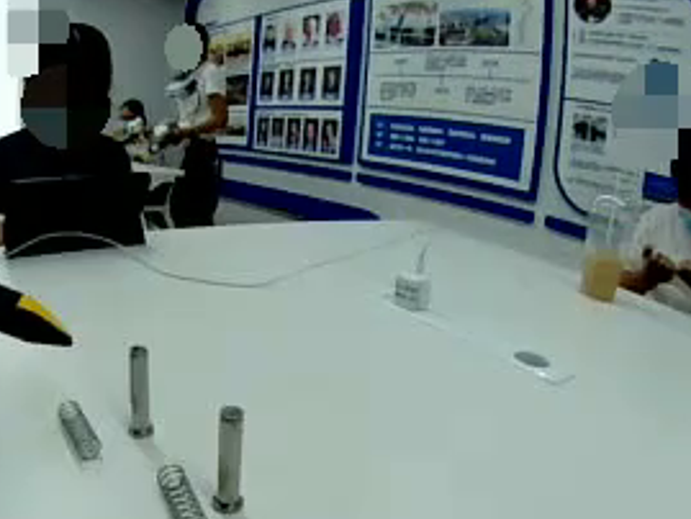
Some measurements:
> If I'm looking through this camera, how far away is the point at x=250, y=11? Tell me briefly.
Along the camera's viewing axis, the point at x=250, y=11 is 12.5 ft out.
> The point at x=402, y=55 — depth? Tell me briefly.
The camera is separated from the point at x=402, y=55 by 9.2 ft.
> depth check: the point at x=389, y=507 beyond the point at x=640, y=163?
no
